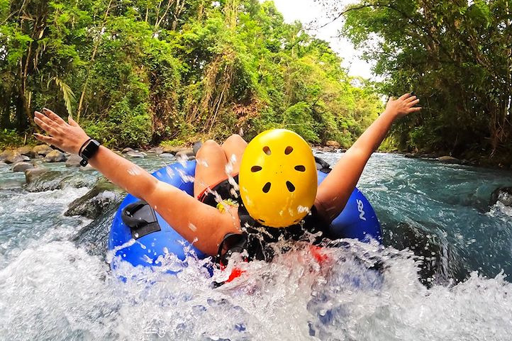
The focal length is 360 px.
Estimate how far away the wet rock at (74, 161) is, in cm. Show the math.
Edge pixels: (66, 160), (80, 160)
Real size: about 31.9 cm
Size in the image = 80 - 66 = 14 px
Depth = focal length * real size / size in the image = 360 * 31.9 / 14 = 820.3 cm
